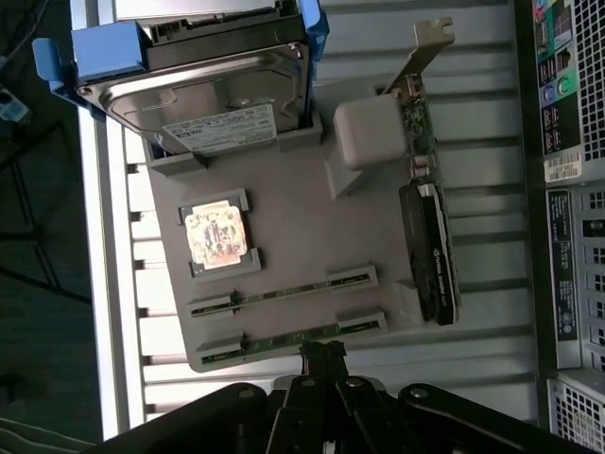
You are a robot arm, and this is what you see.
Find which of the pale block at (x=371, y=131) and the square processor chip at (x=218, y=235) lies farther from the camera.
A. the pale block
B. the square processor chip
B
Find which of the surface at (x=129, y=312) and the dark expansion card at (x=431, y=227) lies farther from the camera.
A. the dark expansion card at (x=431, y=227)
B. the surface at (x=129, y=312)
B
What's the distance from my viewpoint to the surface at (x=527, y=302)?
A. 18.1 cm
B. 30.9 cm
B
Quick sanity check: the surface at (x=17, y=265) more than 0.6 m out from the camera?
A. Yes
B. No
A
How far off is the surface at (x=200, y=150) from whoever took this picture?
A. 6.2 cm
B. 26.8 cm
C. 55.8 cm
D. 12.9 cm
B
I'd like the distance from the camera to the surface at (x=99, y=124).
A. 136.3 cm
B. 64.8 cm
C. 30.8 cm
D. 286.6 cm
C
